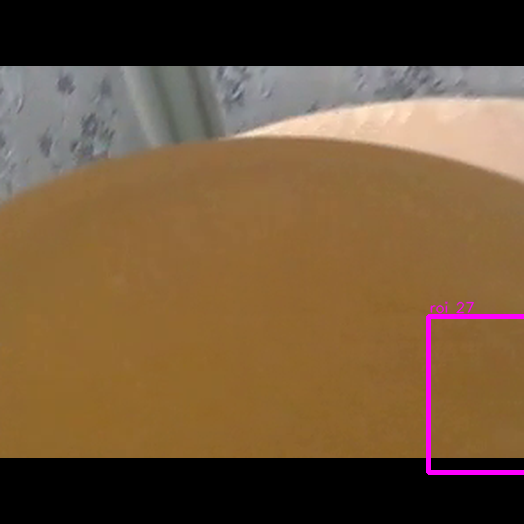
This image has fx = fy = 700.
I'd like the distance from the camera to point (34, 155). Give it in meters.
0.351
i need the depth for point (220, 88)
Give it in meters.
0.423
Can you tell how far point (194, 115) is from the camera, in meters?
0.425
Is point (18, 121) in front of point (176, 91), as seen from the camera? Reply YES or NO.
YES.
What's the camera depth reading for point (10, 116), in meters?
0.331
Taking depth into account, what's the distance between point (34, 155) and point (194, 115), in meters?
0.111
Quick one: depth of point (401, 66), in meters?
0.353
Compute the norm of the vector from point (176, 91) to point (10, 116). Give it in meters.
0.111
